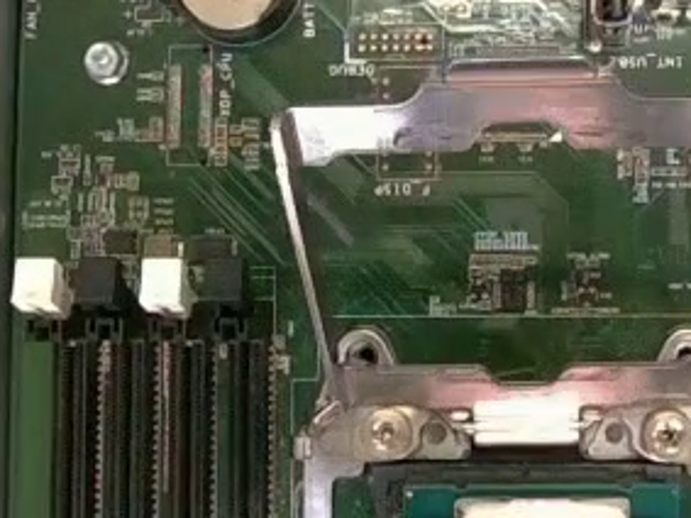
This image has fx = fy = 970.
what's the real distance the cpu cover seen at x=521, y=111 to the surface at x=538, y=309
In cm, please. Close to 3 cm.
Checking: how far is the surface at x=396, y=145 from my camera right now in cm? About 17 cm.
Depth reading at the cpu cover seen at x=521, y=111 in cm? 17 cm from the camera.
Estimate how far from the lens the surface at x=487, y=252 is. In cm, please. 17 cm or so.
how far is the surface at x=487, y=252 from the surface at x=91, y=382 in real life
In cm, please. I'd say 7 cm.
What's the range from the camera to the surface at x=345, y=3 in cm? It's roughly 17 cm from the lens.
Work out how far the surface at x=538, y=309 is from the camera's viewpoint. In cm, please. Depth: 16 cm.
